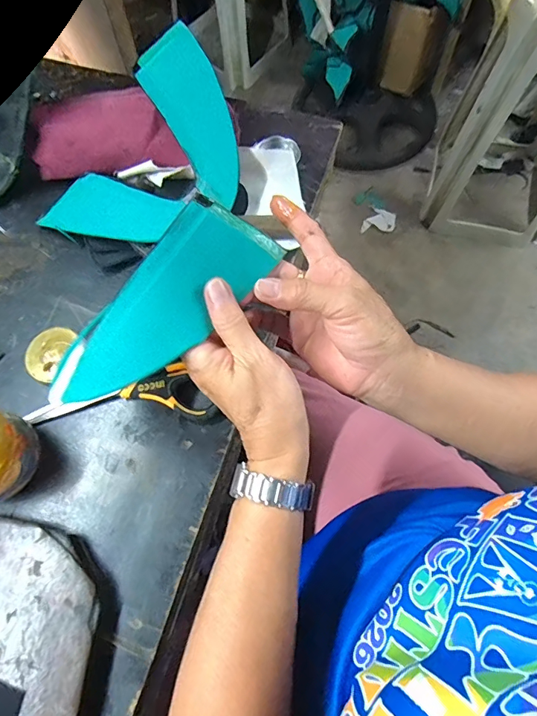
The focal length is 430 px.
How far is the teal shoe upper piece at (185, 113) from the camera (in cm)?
42.6
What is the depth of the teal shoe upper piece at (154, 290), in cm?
28.7
